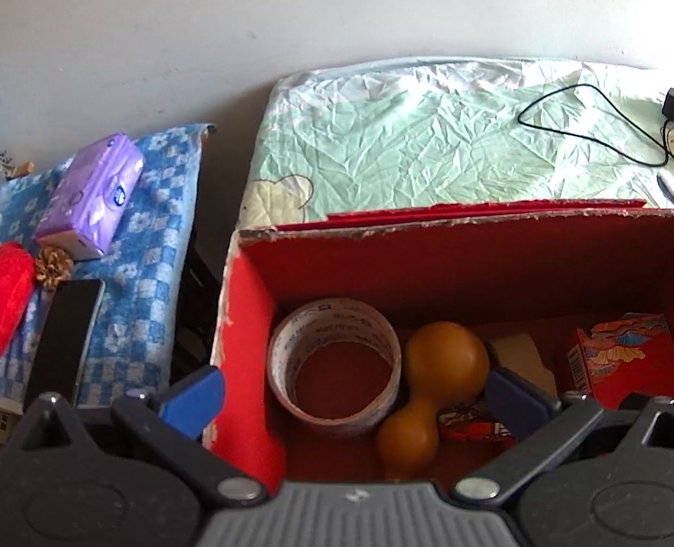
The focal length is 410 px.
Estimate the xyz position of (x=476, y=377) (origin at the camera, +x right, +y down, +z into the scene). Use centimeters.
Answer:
(8.7, 6.5, 23.8)

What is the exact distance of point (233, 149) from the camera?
2.233ft

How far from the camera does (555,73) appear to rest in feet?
1.554

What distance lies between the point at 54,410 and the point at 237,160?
0.676 meters

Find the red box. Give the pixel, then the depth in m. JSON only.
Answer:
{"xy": [485, 231], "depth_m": 0.205}

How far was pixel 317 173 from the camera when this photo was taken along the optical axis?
0.426 meters

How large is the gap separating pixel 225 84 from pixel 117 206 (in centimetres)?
26.6

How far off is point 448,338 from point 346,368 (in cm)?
8.9

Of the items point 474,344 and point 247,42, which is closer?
point 474,344

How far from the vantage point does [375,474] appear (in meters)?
0.251

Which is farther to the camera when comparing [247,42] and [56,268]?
[247,42]

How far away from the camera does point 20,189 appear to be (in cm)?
58.0

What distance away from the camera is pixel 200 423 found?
4.62 inches

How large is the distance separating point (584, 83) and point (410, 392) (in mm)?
510

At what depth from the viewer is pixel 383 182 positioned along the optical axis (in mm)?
404

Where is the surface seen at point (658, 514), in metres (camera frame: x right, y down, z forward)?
(0.050, 0.039, 0.040)

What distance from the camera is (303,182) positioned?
420 mm

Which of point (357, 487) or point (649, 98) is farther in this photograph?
point (649, 98)
